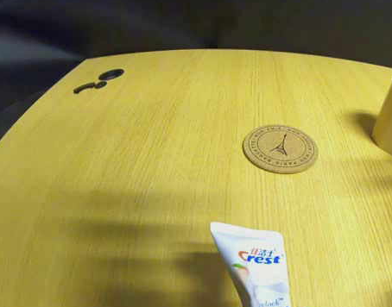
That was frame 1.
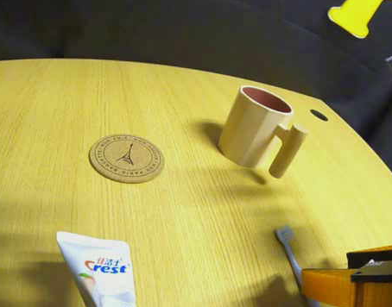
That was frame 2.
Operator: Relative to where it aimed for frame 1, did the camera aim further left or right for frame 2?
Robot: right
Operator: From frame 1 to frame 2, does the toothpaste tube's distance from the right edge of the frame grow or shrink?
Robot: grow
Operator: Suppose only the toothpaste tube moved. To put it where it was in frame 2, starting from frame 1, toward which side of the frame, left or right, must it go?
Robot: left
